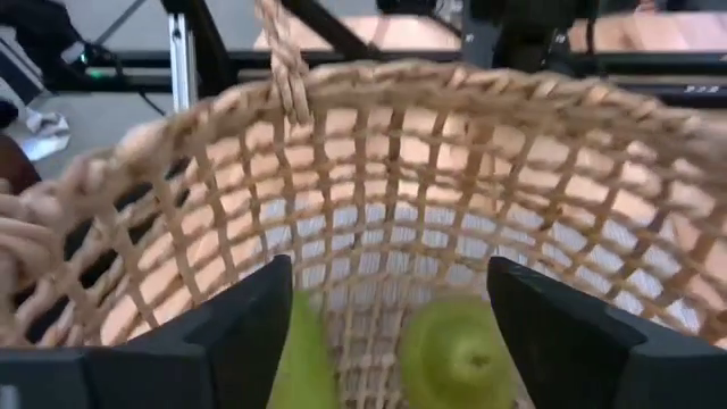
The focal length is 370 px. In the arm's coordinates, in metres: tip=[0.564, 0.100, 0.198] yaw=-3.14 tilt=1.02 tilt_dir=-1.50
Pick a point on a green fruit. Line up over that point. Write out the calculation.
Green fruit: pixel (452, 351)
Spot straight below the gripper: (406, 378)
Gap right in the image ≈ 0.027 m
Gap up in the image ≈ 0.011 m
Image right, in the arm's axes = (cos(yaw), sin(yaw)) = (cos(-3.14), sin(-3.14)) = (-1.000, -0.002)
Image up, in the arm's axes = (-sin(yaw), cos(yaw)) = (0.002, -1.000)
Move = gap right × image right + gap up × image up = 0.027 × (-1.000, -0.002) + 0.011 × (0.002, -1.000) = (-0.027, -0.011) m
New position = tip + move = (0.564, 0.100) + (-0.027, -0.011) = (0.537, 0.089) m
Distance to move = √((-0.027)² + (-0.011)²) = 0.029 m
Lined up already (within 0.02 m)? 0.029 ≥ 0.02, so no
